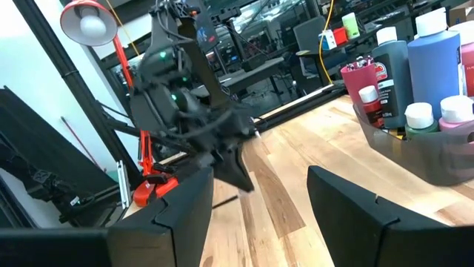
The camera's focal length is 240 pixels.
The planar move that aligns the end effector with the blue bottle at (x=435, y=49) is 212mm right and 50mm up.
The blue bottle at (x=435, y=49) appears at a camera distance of 276mm.
